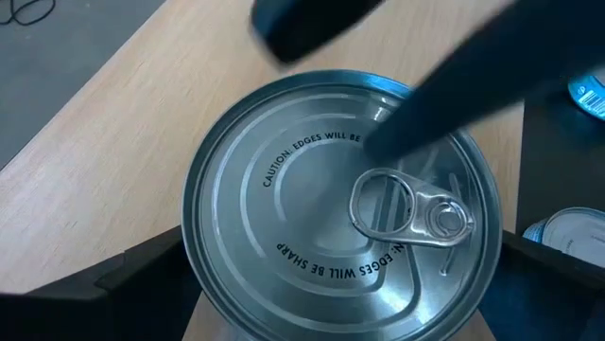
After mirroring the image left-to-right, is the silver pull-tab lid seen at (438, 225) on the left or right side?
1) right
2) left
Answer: 2
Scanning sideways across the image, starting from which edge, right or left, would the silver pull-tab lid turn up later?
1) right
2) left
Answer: 2
